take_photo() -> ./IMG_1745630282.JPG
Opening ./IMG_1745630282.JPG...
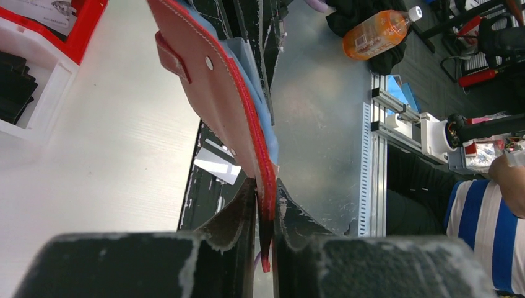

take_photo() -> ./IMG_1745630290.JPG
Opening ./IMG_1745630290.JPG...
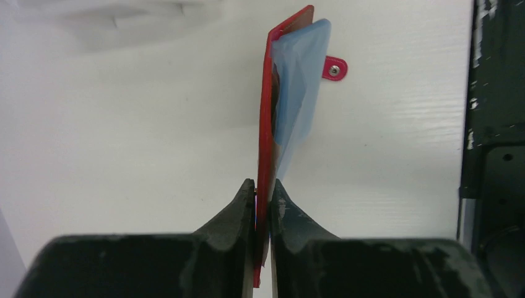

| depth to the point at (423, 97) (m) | 0.23 |
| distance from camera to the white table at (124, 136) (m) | 0.34 |
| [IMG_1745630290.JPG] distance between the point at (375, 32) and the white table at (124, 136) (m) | 0.31 |
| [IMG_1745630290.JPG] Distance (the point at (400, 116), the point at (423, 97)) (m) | 0.02 |
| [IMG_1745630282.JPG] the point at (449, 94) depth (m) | 3.55 |
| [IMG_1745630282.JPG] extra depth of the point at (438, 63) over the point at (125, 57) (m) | 3.06 |
